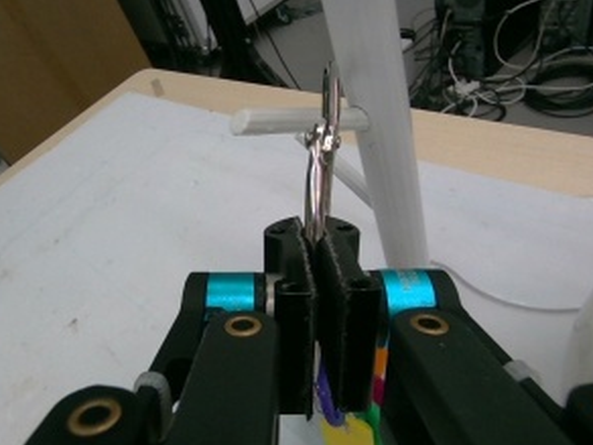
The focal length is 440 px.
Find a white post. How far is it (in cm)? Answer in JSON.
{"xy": [362, 17], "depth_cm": 12.3}
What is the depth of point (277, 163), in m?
0.380
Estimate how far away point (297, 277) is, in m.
0.089
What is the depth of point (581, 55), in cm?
129.5
